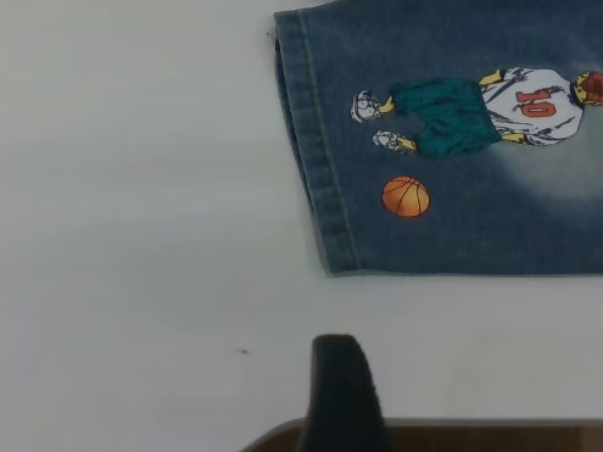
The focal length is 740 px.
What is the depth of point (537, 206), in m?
0.438
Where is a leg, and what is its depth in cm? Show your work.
Position in the image: (391, 141)
Edge pixels: (375, 135), (416, 149)
Apparent size = √((416 − 375)² + (149 − 135)²) = 43 px
True size ≈ 2.5 cm
Distance from the camera = focal length × true size ÷ apparent size = 740 × 2.5 ÷ 43 = 43.0 cm
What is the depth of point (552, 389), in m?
0.386
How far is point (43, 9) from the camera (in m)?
0.517
